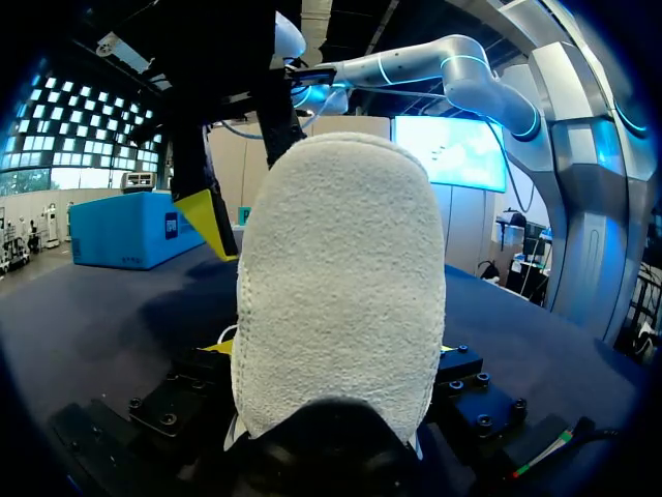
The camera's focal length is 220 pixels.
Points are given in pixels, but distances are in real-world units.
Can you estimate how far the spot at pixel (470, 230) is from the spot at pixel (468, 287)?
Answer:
roughly 244.8 cm
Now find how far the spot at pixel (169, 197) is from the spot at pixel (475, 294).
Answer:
roughly 59.7 cm
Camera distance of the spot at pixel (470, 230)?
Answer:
roughly 225.2 cm
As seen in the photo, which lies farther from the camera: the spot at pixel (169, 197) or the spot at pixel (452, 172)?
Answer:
the spot at pixel (452, 172)
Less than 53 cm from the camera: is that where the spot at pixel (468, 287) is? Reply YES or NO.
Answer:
YES
